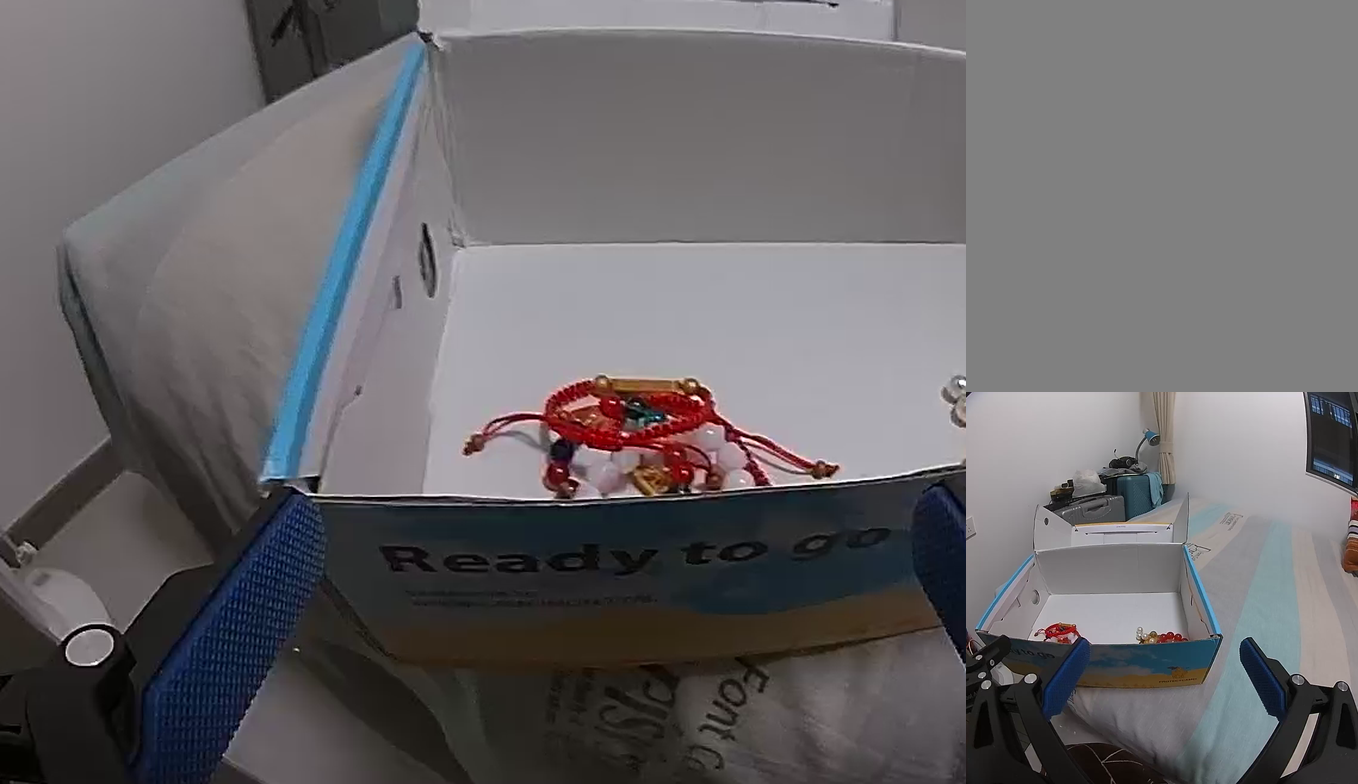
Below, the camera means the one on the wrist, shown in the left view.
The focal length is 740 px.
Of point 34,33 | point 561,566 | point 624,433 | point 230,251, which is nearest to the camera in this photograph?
point 561,566

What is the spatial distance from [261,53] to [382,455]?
838 millimetres

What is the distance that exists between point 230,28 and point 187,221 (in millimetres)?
570

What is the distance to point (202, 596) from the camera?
3.40 inches

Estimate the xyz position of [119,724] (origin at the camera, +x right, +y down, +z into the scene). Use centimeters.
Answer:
(-4.2, 3.8, 6.8)

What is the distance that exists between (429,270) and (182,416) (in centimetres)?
19.3

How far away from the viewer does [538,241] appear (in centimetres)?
38.0

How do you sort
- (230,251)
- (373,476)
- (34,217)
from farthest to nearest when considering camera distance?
(34,217), (230,251), (373,476)

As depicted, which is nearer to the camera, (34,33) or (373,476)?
(373,476)

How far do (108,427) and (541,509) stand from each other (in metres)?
0.633

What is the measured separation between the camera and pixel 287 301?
1.233 ft

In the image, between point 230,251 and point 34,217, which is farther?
point 34,217

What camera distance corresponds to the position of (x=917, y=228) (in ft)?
1.148

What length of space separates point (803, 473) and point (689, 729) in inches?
4.44

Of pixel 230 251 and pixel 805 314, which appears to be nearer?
pixel 805 314

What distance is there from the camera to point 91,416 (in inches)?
37.66

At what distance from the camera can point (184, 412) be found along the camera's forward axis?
41.0 cm

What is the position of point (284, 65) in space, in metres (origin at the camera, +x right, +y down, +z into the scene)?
(-0.272, -0.410, 0.861)

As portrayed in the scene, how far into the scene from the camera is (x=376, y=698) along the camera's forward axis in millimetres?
832

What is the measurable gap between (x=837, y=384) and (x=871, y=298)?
6.8cm

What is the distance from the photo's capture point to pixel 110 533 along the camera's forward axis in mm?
960

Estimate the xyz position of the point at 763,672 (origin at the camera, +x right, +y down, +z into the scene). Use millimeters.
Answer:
(97, 106, 242)

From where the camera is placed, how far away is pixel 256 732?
80.9cm
